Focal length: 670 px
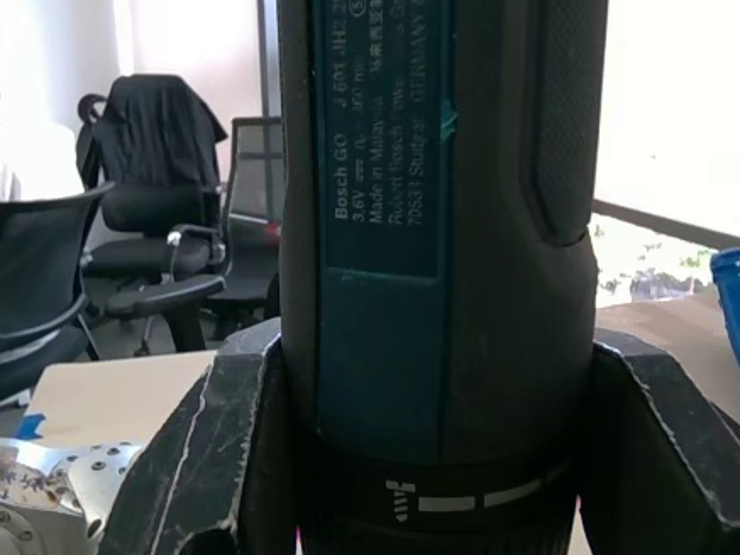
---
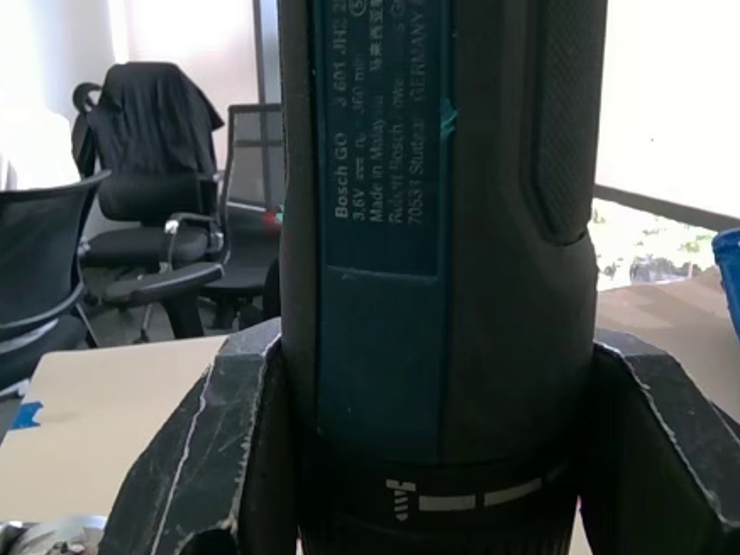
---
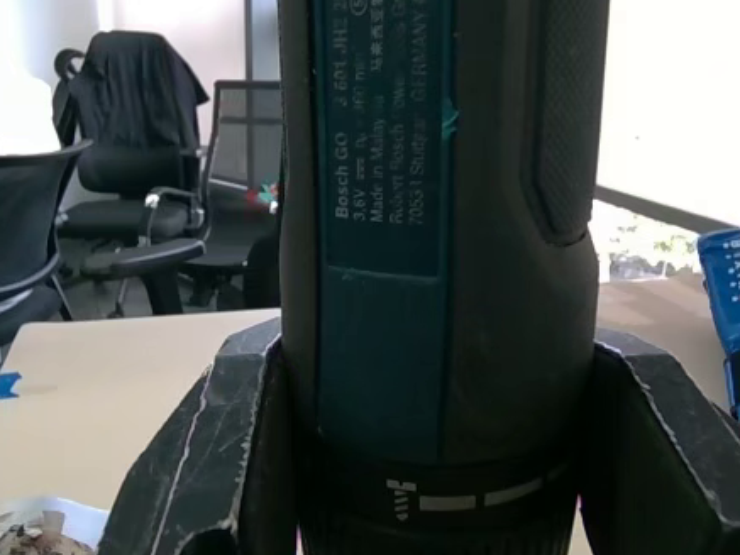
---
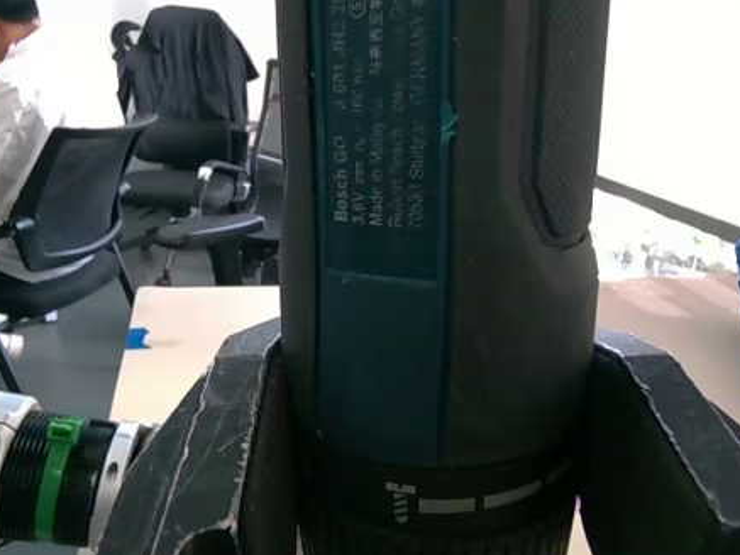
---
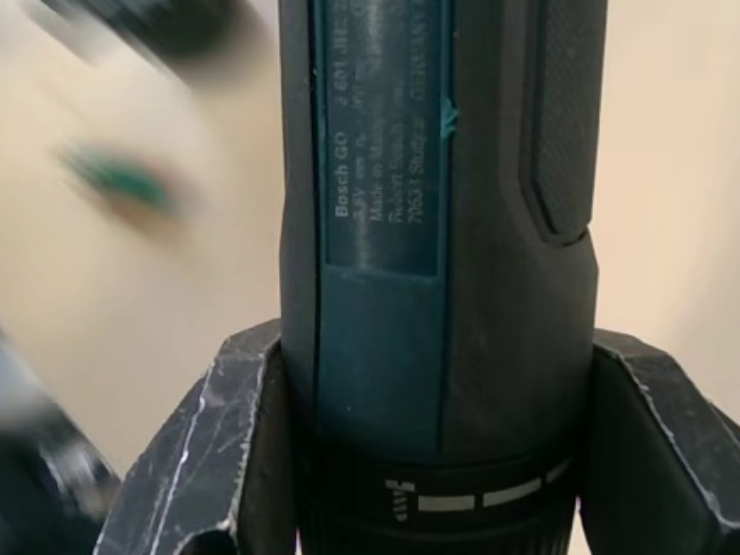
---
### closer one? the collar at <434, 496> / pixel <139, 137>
the collar at <434, 496>

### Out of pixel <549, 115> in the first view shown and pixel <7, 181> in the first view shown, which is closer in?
pixel <549, 115> in the first view shown

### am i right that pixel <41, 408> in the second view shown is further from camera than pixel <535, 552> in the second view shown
yes

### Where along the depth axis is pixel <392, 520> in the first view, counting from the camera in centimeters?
~7.5 cm

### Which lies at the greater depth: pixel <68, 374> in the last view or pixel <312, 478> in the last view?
pixel <68, 374> in the last view

